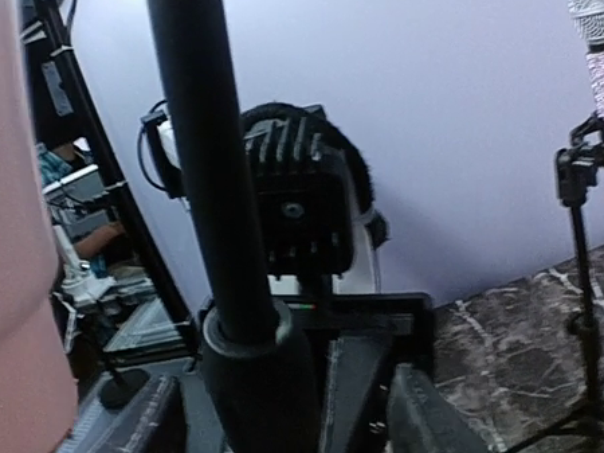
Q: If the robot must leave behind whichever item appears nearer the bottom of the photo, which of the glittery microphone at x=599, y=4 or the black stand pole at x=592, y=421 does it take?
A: the glittery microphone
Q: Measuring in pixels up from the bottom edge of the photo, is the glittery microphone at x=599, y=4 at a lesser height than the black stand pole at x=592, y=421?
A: no
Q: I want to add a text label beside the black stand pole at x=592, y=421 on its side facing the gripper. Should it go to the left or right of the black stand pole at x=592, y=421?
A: left
